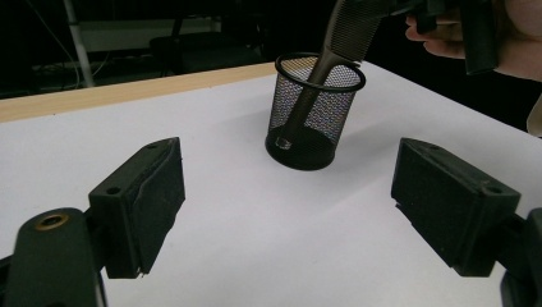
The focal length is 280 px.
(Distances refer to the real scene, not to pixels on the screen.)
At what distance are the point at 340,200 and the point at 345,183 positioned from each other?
0.027 metres

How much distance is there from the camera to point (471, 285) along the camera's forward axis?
216 millimetres

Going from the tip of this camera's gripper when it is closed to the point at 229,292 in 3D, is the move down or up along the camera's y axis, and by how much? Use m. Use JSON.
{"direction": "down", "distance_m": 0.087}

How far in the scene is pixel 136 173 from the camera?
0.075 meters

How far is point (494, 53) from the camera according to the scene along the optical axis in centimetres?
25.4

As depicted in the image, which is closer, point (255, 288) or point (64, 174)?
point (255, 288)

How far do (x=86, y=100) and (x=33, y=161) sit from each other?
15.5 cm

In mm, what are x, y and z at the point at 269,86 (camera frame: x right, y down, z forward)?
(-1, -108, 451)

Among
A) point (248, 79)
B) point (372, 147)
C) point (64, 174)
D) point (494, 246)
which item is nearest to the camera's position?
point (494, 246)

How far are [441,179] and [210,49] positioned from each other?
117.2 centimetres

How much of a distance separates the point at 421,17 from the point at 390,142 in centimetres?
15.1

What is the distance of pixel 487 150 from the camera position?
1.279ft

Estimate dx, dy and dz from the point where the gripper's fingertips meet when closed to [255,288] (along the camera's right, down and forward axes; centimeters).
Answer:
(-2.1, 8.7, 7.7)

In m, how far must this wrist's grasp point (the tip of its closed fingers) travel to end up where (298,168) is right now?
0.185

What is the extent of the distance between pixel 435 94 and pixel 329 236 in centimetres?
43.9

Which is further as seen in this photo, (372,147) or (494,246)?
(372,147)

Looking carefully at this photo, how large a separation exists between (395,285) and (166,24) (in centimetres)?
158.3

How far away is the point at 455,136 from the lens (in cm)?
40.9

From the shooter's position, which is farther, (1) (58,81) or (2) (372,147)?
(1) (58,81)

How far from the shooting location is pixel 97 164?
260 millimetres

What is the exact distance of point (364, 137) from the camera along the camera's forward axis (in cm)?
36.7

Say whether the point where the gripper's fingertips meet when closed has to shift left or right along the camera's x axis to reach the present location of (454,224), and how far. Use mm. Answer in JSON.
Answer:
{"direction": "right", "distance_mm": 41}

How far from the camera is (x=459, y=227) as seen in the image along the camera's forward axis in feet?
0.248

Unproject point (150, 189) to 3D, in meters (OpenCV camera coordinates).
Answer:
(-0.033, 0.010, 0.077)

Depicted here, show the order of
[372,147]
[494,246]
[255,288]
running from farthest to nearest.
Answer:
[372,147] → [255,288] → [494,246]

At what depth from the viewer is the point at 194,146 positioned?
30.2cm

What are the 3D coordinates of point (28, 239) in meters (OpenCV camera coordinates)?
(-0.050, 0.018, 0.057)
